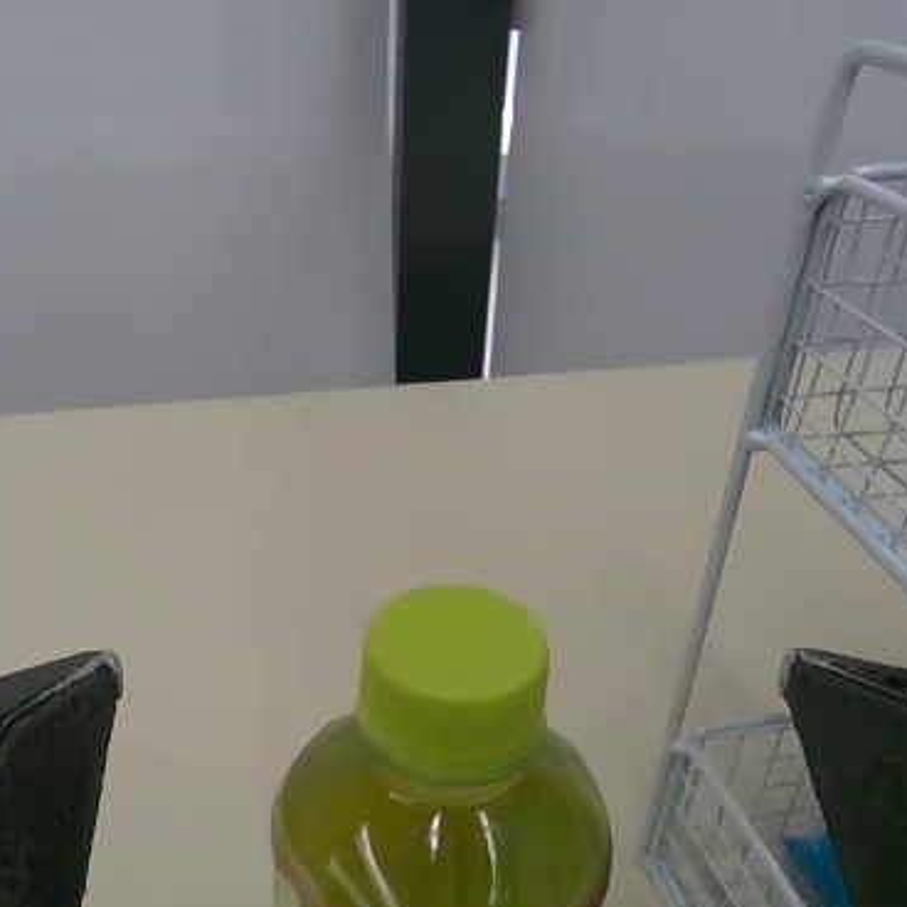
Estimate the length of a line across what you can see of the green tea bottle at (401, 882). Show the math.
True span ~ 6.0 cm
Opposite edges: (277, 882), (610, 882)
Apparent span = 610 - 277 = 333 px
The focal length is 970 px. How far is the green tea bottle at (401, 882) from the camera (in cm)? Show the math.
Depth = focal length * true span / apparent span = 970 * 6.0 / 333 = 17.5 cm
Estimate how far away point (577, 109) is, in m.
0.64
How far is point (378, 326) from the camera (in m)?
0.73
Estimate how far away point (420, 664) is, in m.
0.15
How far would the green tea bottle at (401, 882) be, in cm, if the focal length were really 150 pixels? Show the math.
Depth = focal length * true span / apparent span = 150 * 6.0 / 333 = 2.7 cm
